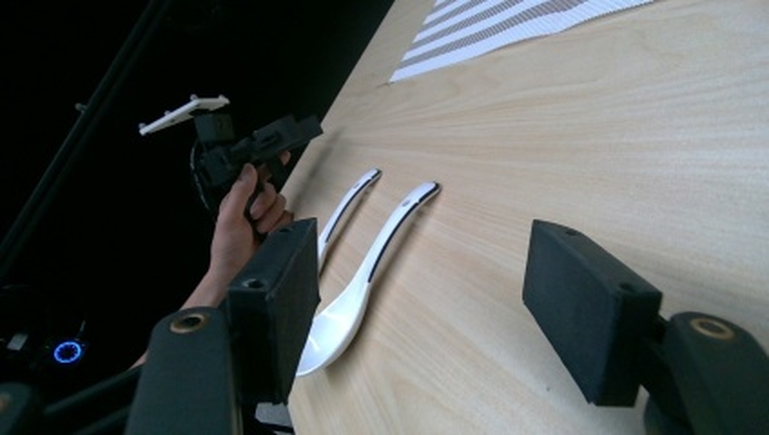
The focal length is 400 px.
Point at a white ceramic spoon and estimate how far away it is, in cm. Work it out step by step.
Position in the image: (338, 321)
Edges: (303, 373), (430, 182)
Size in pixels = √((430 − 303)² + (373 − 182)²) = 229 px
Actual size ≈ 12.7 cm
Distance from the camera = focal length × actual size / size in pixels = 400 × 12.7 / 229 = 22.2 cm
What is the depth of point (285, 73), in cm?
109.7
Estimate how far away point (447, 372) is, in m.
0.16
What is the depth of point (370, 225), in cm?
27.8
